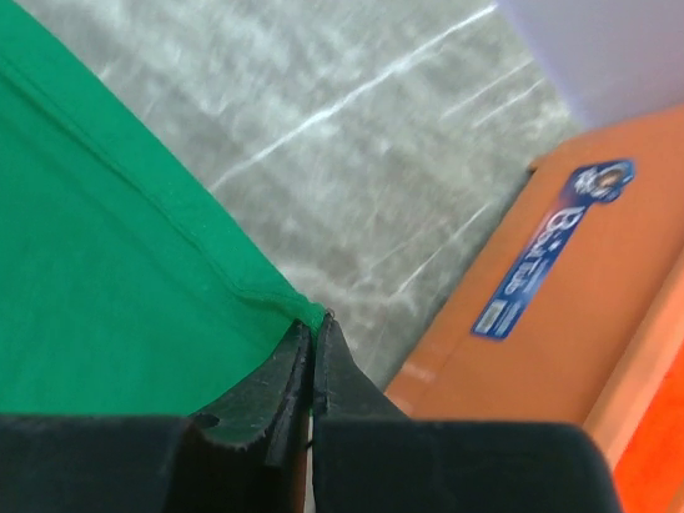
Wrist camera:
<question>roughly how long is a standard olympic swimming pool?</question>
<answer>an olympic swimming pool is 50 metres long.</answer>
<question>Is the surface at [323, 473] set back farther from the camera than the surface at [593, 35]?</question>
<answer>No</answer>
<question>Any idea how far the blue label at pixel [554, 247] is from the surface at [420, 80]?</question>
<answer>About 0.139 m</answer>
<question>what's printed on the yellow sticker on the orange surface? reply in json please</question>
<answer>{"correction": "the sticker on the orange surface is blue, not yellow", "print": "white lettering, too blurry to read for sure"}</answer>
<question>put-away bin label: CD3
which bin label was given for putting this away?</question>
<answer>CD3</answer>
<question>In this picture, how far from the camera is the surface at [420, 80]?</question>
<answer>About 0.317 m</answer>
<question>Has the blue label at pixel [554, 247] got more than 0.5 m of space between it and the camera?</question>
<answer>No</answer>
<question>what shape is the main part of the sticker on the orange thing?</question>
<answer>a long, narrow rectangle</answer>
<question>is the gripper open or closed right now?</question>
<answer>closed, or nearly so</answer>
